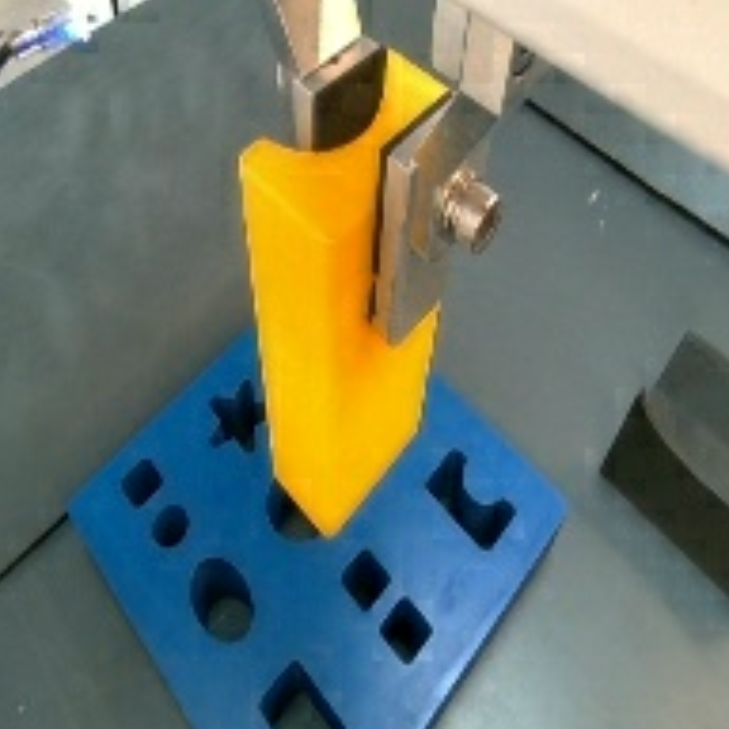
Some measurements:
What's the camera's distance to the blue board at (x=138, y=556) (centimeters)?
~35.3 centimeters.
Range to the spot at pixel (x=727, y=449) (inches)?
~17.6 inches.
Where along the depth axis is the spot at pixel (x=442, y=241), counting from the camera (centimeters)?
~12.5 centimeters.
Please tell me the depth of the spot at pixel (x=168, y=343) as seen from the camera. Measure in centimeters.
~45.1 centimeters.
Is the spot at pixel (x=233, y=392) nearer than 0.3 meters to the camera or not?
No.
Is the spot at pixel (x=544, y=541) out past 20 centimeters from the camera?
Yes.
